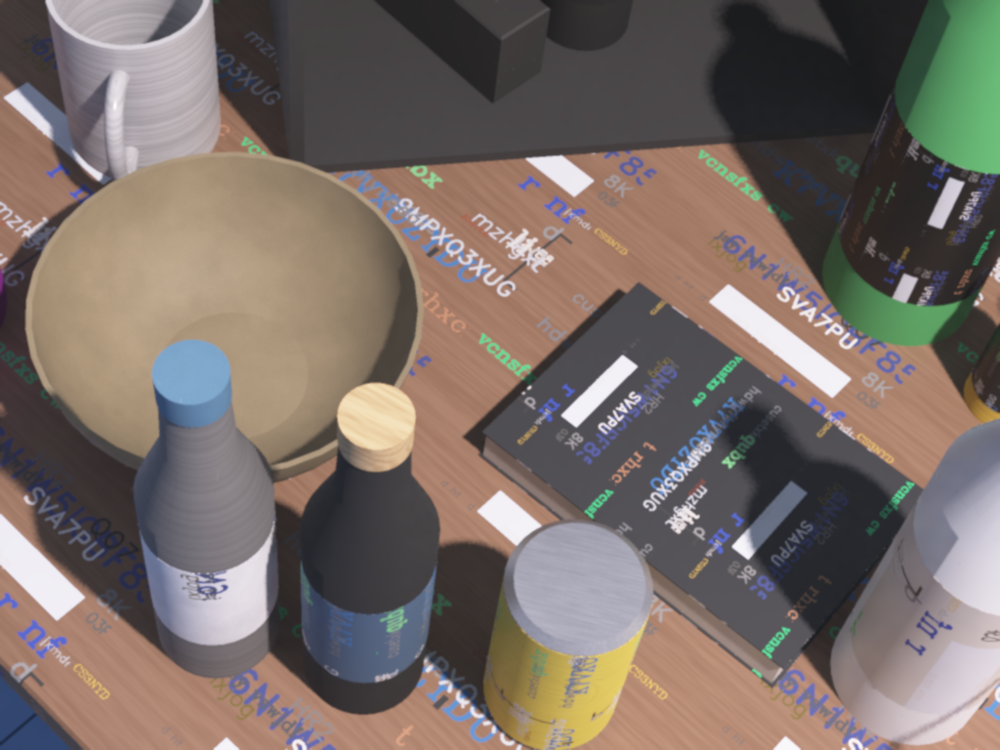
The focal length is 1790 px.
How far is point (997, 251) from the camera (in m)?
0.95
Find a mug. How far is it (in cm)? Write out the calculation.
Pixel: (137, 79)
Endpoints: (63, 91), (217, 81)
Span in the image = √((217 − 63)² + (91 − 81)²) = 154 px
Real span ≈ 8.4 cm
Depth = focal length × real span ÷ span in the image = 1790 × 8.4 ÷ 154 = 97.6 cm
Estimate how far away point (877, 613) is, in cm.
82.7
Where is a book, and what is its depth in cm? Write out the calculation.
Pixel: (705, 479)
Endpoints: (558, 359), (852, 592)
Span in the image = √((852 − 558)² + (592 − 359)²) = 375 px
Real span ≈ 19.6 cm
Depth = focal length × real span ÷ span in the image = 1790 × 19.6 ÷ 375 = 93.6 cm
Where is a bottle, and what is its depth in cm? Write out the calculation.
Pixel: (368, 560)
Endpoints: (301, 548), (437, 548)
Span in the image = 437 − 301 = 136 px
Real span ≈ 5.8 cm
Depth = focal length × real span ÷ span in the image = 1790 × 5.8 ÷ 136 = 76.3 cm
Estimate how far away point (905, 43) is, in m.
1.05
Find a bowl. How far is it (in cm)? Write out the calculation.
Pixel: (231, 285)
Endpoints: (28, 296), (421, 332)
Span in the image = √((421 − 28)² + (332 − 296)²) = 395 px
Real span ≈ 19.9 cm
Depth = focal length × real span ÷ span in the image = 1790 × 19.9 ÷ 395 = 90.2 cm
